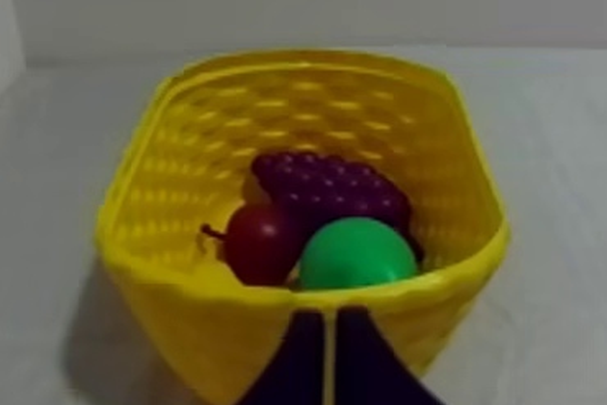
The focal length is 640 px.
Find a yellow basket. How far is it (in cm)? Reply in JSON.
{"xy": [358, 105], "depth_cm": 42.3}
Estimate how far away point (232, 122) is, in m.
0.43
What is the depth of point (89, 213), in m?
0.46
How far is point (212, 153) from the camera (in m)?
0.43
